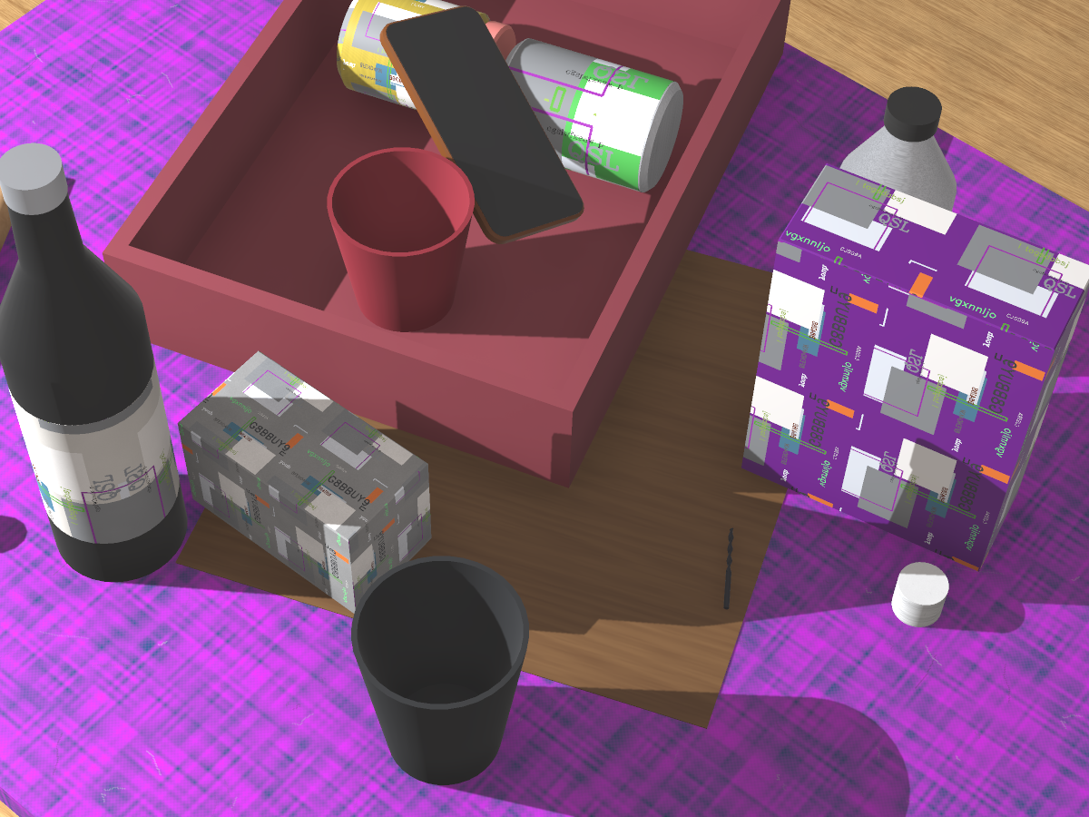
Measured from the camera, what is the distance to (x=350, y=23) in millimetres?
1371

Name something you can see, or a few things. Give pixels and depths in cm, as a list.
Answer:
- cup [438,659]: 113.7 cm
- can [600,113]: 132.7 cm

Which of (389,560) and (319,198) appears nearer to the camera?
(389,560)

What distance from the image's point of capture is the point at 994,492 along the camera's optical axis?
3.764 ft

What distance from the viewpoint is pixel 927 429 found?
1.136 m

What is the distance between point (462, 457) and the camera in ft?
4.097

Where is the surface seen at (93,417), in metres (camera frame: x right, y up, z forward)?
(-0.230, -0.004, 1.071)

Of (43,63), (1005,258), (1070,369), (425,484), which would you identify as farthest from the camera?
(43,63)

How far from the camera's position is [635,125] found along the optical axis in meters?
1.321

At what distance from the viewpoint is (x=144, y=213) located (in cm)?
126.1

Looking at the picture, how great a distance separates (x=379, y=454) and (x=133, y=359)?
15.8 centimetres

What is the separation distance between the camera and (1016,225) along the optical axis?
4.495ft

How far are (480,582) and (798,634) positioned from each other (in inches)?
8.05

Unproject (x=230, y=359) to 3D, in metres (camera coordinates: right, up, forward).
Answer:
(-0.191, 0.030, 1.276)

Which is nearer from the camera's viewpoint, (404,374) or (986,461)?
(986,461)

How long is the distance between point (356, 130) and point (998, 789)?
0.607 meters

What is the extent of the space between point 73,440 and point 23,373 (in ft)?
0.174

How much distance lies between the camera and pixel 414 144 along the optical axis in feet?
4.589
